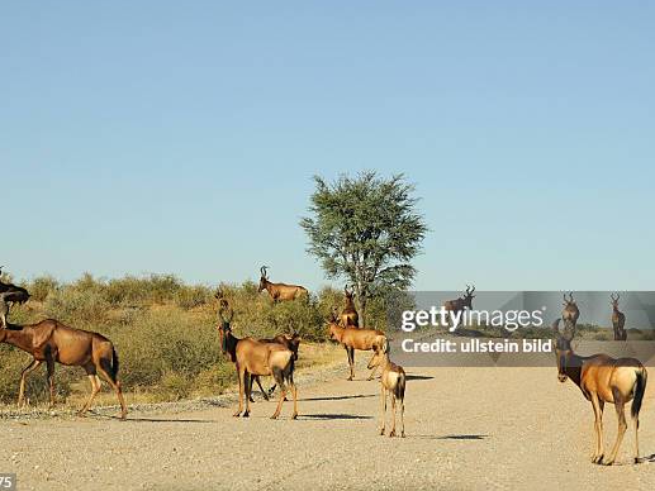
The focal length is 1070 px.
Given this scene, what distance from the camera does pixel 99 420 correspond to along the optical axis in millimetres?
19966

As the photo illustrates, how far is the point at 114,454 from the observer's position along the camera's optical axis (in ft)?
50.1

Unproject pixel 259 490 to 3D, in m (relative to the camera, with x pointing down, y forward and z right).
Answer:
(2.93, 12.79, -0.82)

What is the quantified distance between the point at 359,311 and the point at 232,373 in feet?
66.2

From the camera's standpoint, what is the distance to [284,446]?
16970 mm

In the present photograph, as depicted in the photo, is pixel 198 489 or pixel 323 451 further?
pixel 323 451

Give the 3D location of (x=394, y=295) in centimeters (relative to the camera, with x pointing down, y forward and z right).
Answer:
(240, 5132, 322)

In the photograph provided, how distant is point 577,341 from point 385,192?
11824mm

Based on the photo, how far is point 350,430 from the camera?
19.5 m

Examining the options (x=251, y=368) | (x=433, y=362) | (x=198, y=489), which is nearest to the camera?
(x=198, y=489)

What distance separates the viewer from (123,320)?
136 feet

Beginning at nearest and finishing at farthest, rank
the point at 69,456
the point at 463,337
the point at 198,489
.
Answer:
the point at 198,489 → the point at 69,456 → the point at 463,337

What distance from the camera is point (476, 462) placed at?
15953 millimetres

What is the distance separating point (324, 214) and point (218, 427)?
31630mm

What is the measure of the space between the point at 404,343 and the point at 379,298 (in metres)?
6.74

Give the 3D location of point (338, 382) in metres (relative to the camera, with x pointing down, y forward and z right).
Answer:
(3.92, 30.58, 0.33)

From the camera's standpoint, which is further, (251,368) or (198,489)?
(251,368)

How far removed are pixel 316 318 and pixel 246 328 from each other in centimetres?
774

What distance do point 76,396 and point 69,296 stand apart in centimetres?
1977

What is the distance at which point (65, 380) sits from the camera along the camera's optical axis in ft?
87.9

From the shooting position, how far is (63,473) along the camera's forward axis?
13.7 meters

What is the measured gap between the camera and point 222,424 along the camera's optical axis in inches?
786
